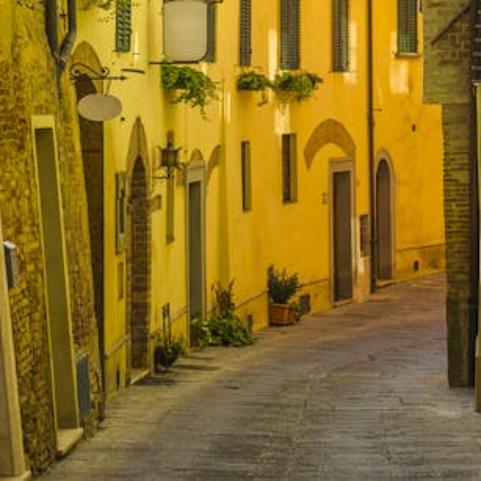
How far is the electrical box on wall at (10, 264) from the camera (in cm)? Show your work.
Opposite edges: (9, 240), (14, 287)
Actual size: about 35.4 cm
Size in pixels = sqrt((14 - 9)^2 + (287 - 240)^2) = 47 px
Focal length: about 1720 px
Distance from the camera = focal length * actual size / size in pixels = 1720 * 35.4 / 47 = 1295.5 cm
